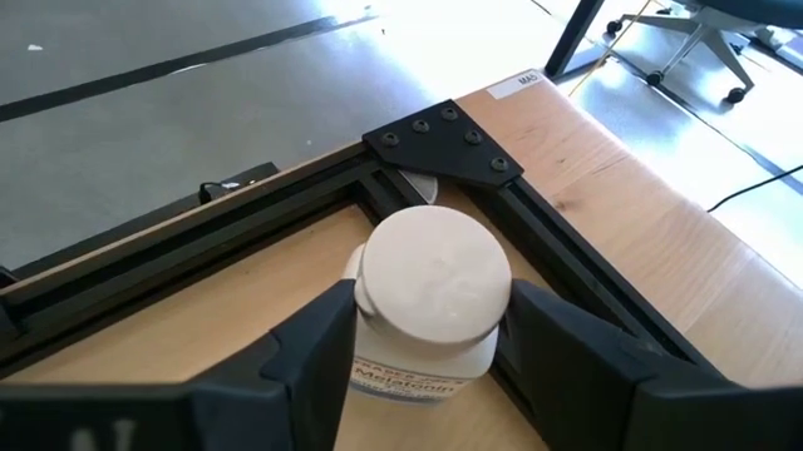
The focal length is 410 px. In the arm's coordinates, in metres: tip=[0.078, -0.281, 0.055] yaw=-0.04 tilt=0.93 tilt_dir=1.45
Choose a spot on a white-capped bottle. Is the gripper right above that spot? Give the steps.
White-capped bottle: at (429, 301)
Spot straight below the gripper: (442, 295)
Offset right in the picture ~ -0.005 m
Offset up in the picture ~ -0.005 m
Picture right, in the arm's axes = (cos(yaw), sin(yaw)) = (cos(-0.04), sin(-0.04)) = (0.999, -0.040)
Picture up, in the arm's axes = (-sin(yaw), cos(yaw)) = (0.040, 0.999)
Move = offset right * picture right + offset up * picture up = -0.005 * (0.999, -0.040) + (-0.005) * (0.040, 0.999) = (-0.005, -0.005) m
New position = tip + move = (0.078, -0.281) + (-0.005, -0.005) = (0.073, -0.286) m
Length of the move = sqrt((-0.005)**2 + (-0.005)**2) = 0.007 m
Lined up (within 0.02 m)? 0.007 < 0.02, so yes
